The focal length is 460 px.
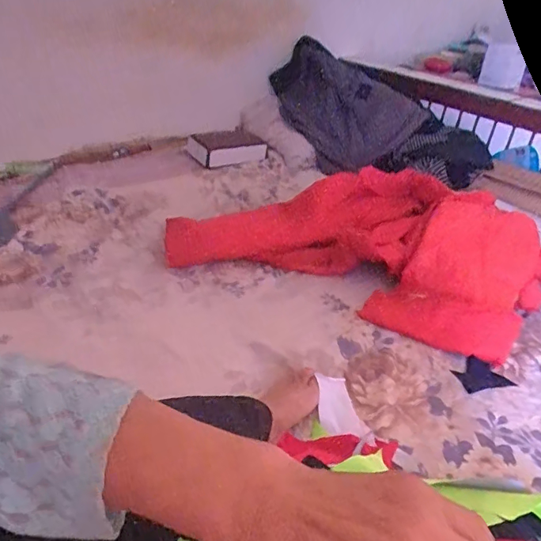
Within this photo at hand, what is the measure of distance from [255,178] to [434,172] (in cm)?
57.1

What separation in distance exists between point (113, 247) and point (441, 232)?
0.700m

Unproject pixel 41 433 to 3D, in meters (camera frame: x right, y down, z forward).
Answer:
(-0.119, 0.085, 0.240)

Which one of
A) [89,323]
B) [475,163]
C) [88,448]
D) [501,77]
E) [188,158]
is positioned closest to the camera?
[88,448]

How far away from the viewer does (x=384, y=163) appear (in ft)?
4.609

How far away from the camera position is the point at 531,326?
942mm

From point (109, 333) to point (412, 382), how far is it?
1.821 feet

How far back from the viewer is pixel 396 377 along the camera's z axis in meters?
0.774

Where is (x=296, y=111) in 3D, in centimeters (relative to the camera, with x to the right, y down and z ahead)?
(7.9, -47.3, 137.6)

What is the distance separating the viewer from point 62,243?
97.6 centimetres

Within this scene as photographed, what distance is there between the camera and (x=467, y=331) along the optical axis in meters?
0.859

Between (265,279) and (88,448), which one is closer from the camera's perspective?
(88,448)

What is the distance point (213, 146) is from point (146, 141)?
191 mm

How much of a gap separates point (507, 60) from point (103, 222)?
5.128 feet

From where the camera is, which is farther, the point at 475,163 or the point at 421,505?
the point at 475,163

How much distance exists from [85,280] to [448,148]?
1.180 meters

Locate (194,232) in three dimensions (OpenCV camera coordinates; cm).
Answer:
(-17.1, -8.4, 103.4)

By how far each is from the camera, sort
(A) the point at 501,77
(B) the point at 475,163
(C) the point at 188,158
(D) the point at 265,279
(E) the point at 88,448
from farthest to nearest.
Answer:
(A) the point at 501,77
(B) the point at 475,163
(C) the point at 188,158
(D) the point at 265,279
(E) the point at 88,448

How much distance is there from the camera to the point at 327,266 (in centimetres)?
102.9

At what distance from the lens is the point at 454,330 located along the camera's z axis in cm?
86.5

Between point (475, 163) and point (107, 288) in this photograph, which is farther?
point (475, 163)

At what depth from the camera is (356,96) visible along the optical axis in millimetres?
1481

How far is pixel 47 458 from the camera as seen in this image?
0.240m
